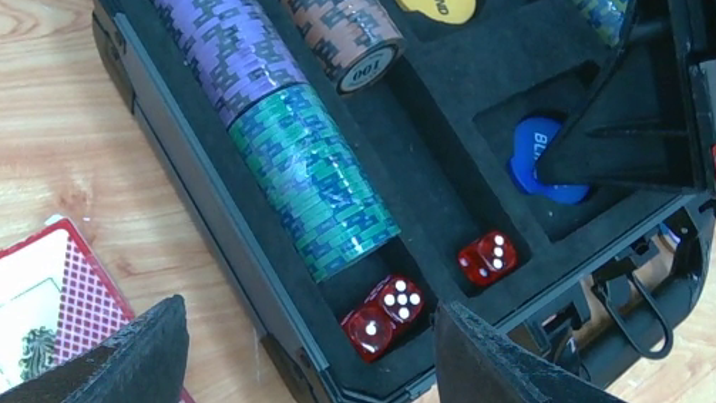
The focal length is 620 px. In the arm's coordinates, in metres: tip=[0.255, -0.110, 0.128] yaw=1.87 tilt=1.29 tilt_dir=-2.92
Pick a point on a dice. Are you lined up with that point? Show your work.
Dice: pixel (487, 257)
Where the gripper would land if lowered vertically: (229, 387)
Offset right in the picture ~ 0.098 m
Offset up in the picture ~ 0.052 m
Picture right, in the arm's axes = (cos(yaw), sin(yaw)) = (cos(1.87), sin(1.87)) = (-0.295, 0.956)
Picture up, in the arm's axes = (-sin(yaw), cos(yaw)) = (-0.956, -0.295)
Move = offset right * picture right + offset up * picture up = 0.098 * (-0.295, 0.956) + 0.052 * (-0.956, -0.295) = (-0.079, 0.078) m
New position = tip + move = (0.255, -0.110) + (-0.079, 0.078) = (0.176, -0.032) m
Distance to move = sqrt((-0.079)**2 + 0.078**2) = 0.111 m
Lined up (within 0.02 m)? 0.111 >= 0.02, so no
